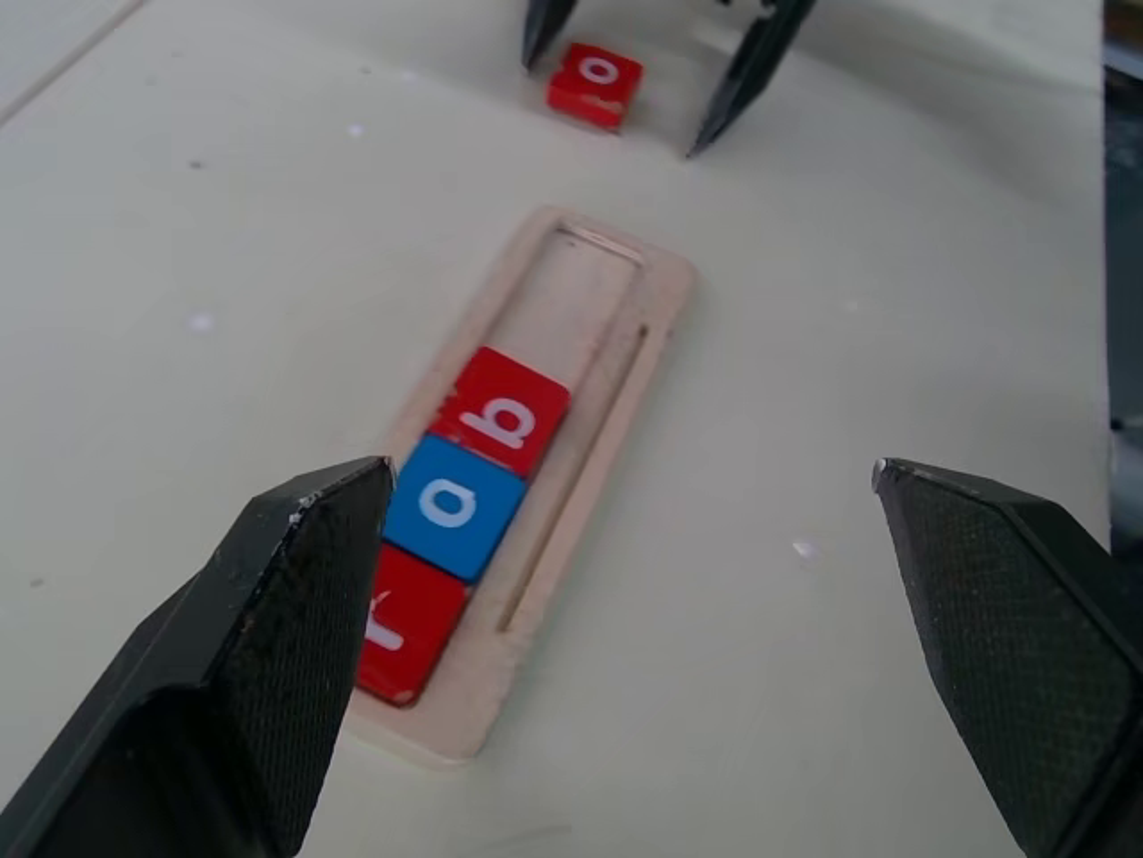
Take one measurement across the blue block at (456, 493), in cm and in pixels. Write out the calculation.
True size ~ 3.1 cm
Edges: (423, 560), (476, 454)
Size in pixels = sqrt((476 - 423)**2 + (560 - 454)**2) = 119 px
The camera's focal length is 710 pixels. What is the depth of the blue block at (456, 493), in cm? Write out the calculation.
Depth = focal length * true size / size in pixels = 710 * 3.1 / 119 = 18.5 cm
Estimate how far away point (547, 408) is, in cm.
19.7
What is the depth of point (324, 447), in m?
0.186
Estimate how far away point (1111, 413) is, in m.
0.237
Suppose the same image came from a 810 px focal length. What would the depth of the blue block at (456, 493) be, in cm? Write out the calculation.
Depth = focal length * true size / size in pixels = 810 * 3.1 / 119 = 21.1 cm
